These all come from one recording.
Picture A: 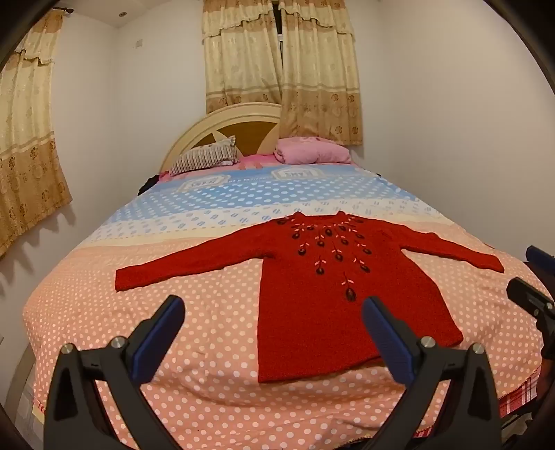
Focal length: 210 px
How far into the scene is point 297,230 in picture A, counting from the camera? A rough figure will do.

591 millimetres.

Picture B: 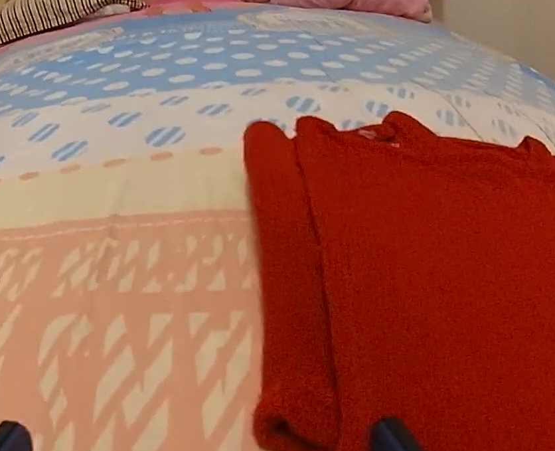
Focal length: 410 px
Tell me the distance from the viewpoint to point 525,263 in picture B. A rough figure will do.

183 millimetres.

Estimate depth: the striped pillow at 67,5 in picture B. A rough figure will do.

1097 millimetres.

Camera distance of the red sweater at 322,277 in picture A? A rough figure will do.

406 millimetres.

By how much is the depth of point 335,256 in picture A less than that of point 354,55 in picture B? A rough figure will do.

77 millimetres.

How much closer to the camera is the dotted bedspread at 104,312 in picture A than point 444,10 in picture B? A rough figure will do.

1255 millimetres.

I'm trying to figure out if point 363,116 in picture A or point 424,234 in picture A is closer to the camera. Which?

Point 424,234 in picture A.

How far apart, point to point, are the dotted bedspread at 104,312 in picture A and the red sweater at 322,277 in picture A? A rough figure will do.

484 millimetres.

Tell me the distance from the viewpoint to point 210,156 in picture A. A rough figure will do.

1668 millimetres.

